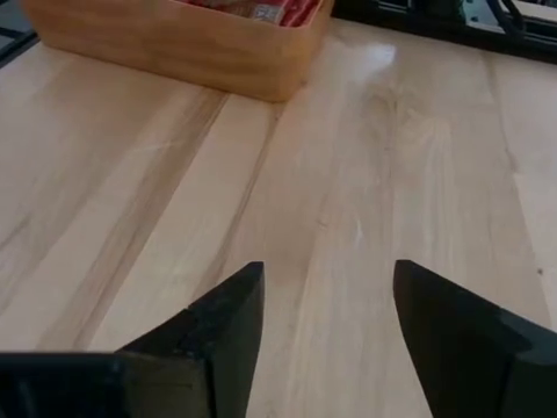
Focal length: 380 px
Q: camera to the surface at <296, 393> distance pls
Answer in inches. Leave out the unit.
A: 6.7
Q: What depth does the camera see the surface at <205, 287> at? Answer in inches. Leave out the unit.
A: 7.8
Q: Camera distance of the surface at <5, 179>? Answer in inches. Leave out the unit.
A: 9.3
